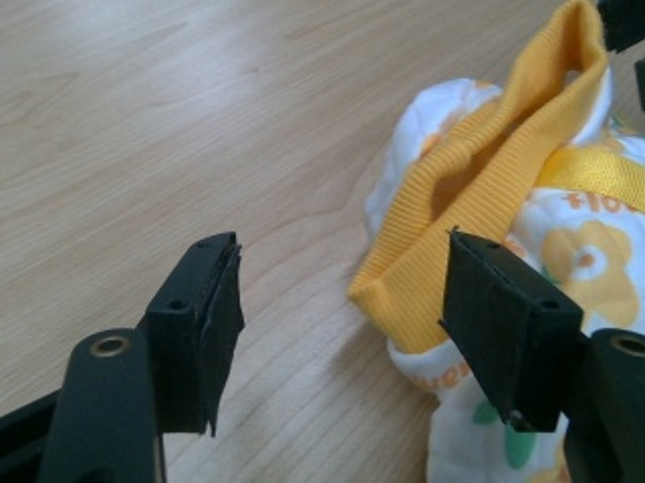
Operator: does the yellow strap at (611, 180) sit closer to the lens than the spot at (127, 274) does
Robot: yes
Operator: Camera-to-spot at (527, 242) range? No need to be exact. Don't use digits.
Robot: twelve centimetres
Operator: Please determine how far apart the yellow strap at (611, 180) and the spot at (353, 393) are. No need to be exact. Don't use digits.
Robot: ten centimetres
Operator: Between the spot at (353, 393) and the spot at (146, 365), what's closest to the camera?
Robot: the spot at (146, 365)
